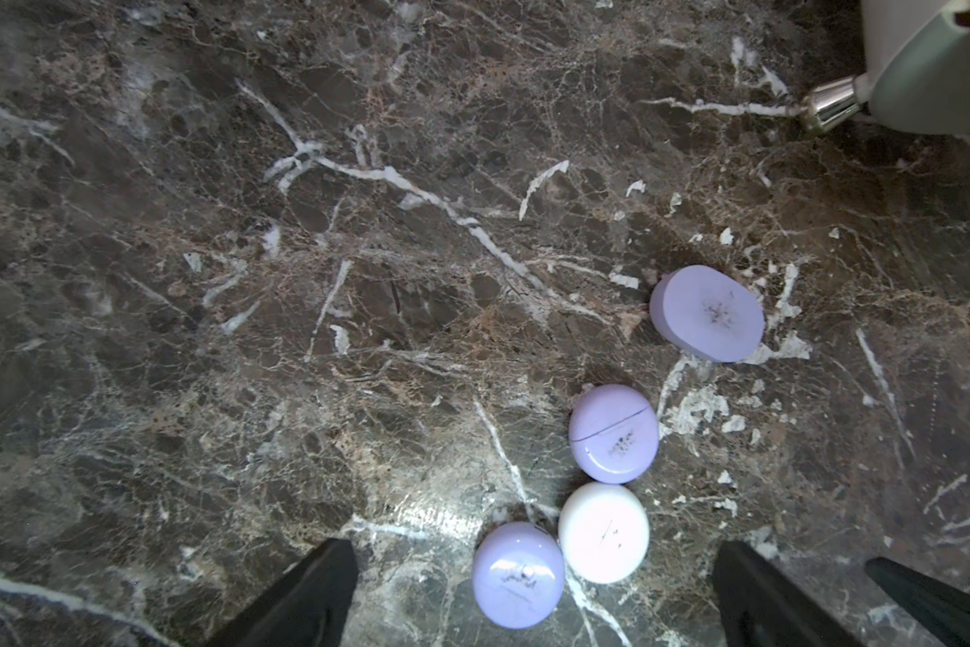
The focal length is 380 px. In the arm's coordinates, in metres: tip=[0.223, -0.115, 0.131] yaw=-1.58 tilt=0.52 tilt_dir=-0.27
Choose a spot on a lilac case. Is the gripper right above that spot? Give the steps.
Lilac case: at (612, 425)
Spot straight below the gripper: (503, 446)
Gap right in the image ≈ 0.055 m
Gap up in the image ≈ 0.013 m
Image right, in the arm's axes = (cos(yaw), sin(yaw)) = (cos(-1.58), sin(-1.58)) = (-0.009, -1.000)
Image up, in the arm's axes = (-sin(yaw), cos(yaw)) = (1.000, -0.009)
Move = gap right × image right + gap up × image up = 0.055 × (-0.009, -1.000) + 0.013 × (1.000, -0.009) = (0.013, -0.055) m
Target = tip + move = (0.223, -0.115) + (0.013, -0.055) = (0.236, -0.170) m
Distance to move = √(0.013² + (-0.055)²) = 0.057 m
Lined up (within 0.02 m)? 0.057 ≥ 0.02, so no
